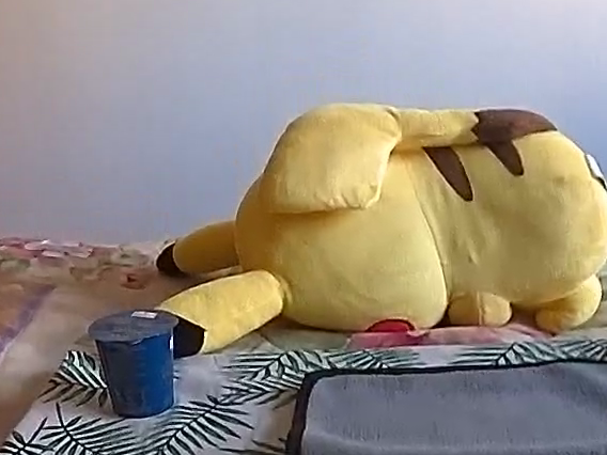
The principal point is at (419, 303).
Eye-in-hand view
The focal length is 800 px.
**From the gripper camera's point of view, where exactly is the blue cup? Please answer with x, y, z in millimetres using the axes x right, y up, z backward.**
-191, -25, -517

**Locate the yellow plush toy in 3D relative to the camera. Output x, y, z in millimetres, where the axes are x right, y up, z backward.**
5, 70, -723

